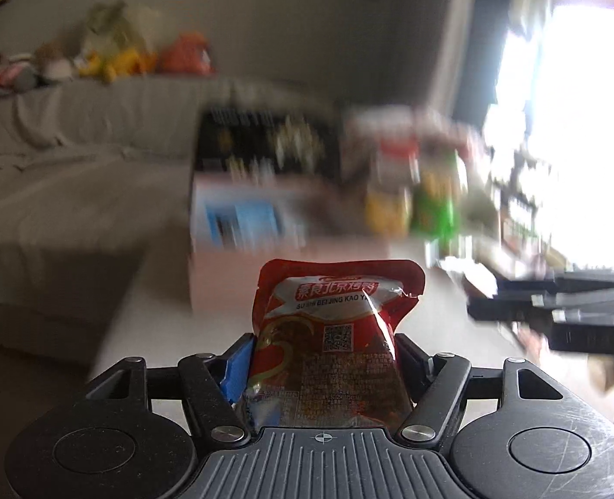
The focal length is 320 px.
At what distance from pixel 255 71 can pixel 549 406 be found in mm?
1310

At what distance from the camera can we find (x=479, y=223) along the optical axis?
608 millimetres

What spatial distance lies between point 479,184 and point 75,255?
799 mm

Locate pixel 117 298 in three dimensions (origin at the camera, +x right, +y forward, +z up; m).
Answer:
(-0.369, 0.551, -0.091)

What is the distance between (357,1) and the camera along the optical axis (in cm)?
104.4

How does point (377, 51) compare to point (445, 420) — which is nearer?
point (445, 420)

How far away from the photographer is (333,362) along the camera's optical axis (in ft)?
0.388

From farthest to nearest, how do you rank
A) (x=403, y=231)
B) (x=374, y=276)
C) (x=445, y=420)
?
1. (x=403, y=231)
2. (x=374, y=276)
3. (x=445, y=420)

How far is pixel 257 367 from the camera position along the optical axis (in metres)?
0.122

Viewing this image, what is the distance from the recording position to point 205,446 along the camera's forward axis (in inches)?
2.28

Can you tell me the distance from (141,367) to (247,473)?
0.165ft

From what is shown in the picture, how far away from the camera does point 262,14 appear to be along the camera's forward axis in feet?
3.383

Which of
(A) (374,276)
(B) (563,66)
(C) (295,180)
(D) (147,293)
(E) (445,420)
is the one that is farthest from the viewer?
(B) (563,66)

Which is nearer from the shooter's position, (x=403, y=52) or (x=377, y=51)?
(x=403, y=52)

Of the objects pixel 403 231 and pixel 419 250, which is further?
pixel 403 231

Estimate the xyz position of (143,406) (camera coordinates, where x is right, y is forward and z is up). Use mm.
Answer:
(-39, 63, -37)

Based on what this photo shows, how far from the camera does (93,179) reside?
27.29 inches

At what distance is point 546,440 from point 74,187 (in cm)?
88.2

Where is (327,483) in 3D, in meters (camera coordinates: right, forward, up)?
(0.003, 0.044, -0.039)

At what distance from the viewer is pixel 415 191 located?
0.531m

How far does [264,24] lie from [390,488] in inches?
54.44

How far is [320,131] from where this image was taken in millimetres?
503

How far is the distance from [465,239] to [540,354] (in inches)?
11.51
